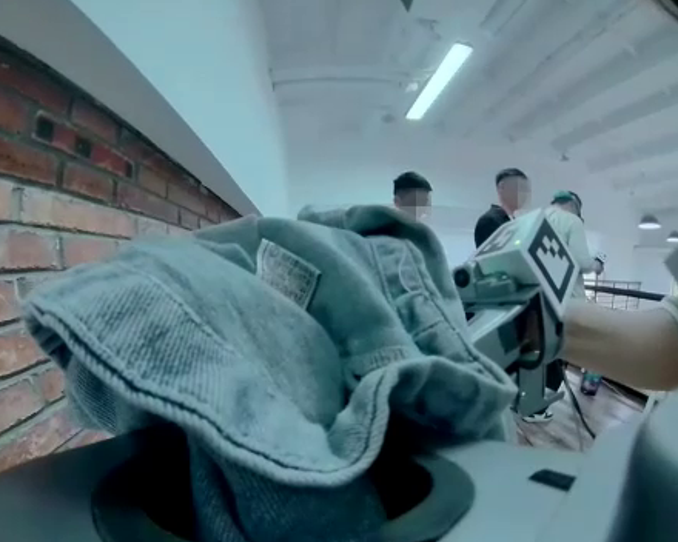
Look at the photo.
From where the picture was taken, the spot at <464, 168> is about 363 centimeters away.
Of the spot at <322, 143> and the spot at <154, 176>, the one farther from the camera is the spot at <322, 143>.
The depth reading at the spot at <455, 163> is 357 centimeters.
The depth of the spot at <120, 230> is 30 centimeters.
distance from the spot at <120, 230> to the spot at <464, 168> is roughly 441 centimeters
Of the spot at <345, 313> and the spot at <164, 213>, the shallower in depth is the spot at <345, 313>.
